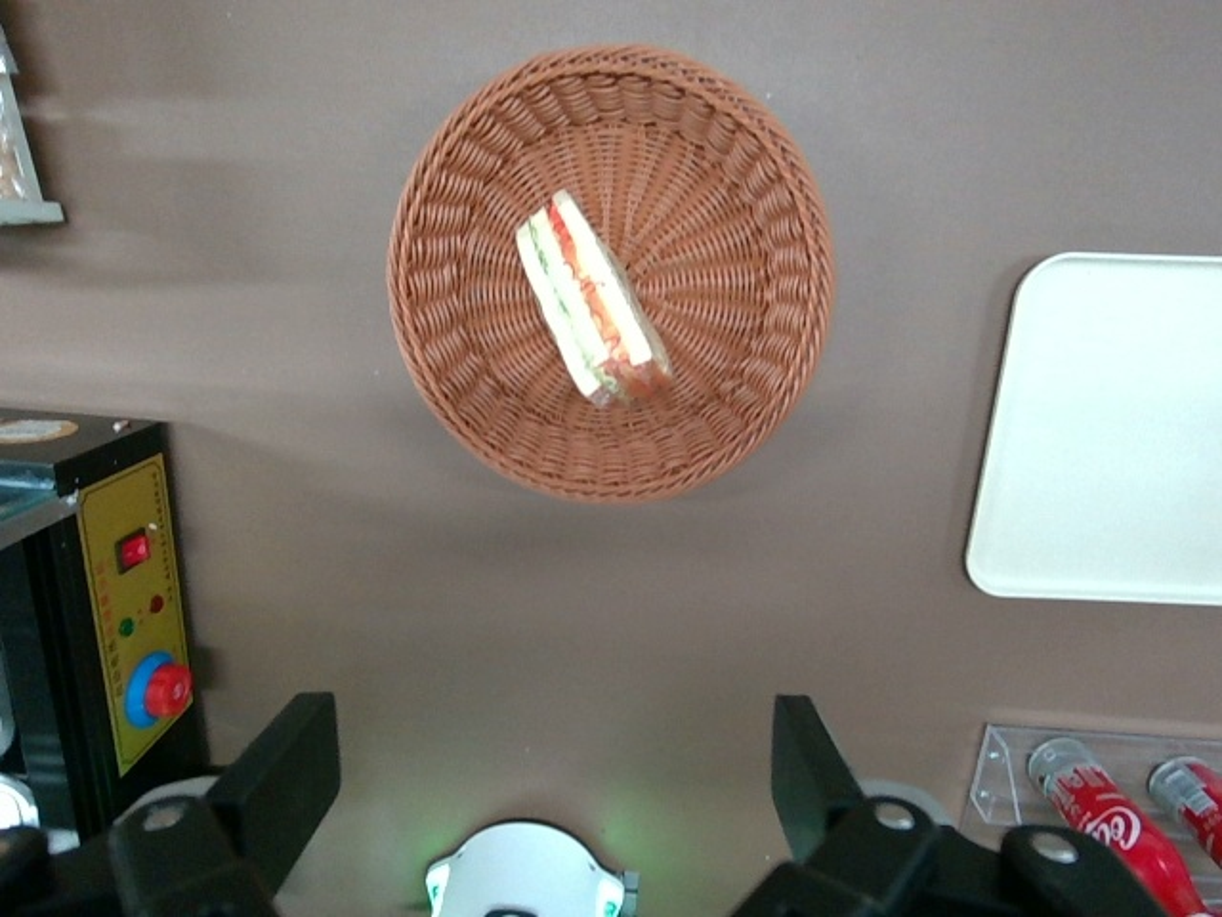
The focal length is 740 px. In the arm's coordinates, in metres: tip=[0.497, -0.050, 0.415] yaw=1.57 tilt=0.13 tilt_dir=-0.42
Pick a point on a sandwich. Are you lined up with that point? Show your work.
Sandwich: at (608, 344)
Going straight down, the gripper lands at: (625, 383)
Offset right in the picture ~ -0.005 m
Offset up in the picture ~ 0.044 m
Picture right, in the arm's axes = (cos(yaw), sin(yaw)) = (cos(1.57), sin(1.57)) = (0.001, 1.000)
Picture up, in the arm's axes = (-sin(yaw), cos(yaw)) = (-1.000, 0.001)
Move = offset right * picture right + offset up * picture up = -0.005 * (0.001, 1.000) + 0.044 * (-1.000, 0.001) = (-0.044, -0.005) m
Goal = tip + move = (0.497, -0.050) + (-0.044, -0.005) = (0.453, -0.055) m
Distance to move = sqrt((-0.044)**2 + (-0.005)**2) = 0.044 m
Lined up (within 0.02 m)? 0.044 >= 0.02, so no
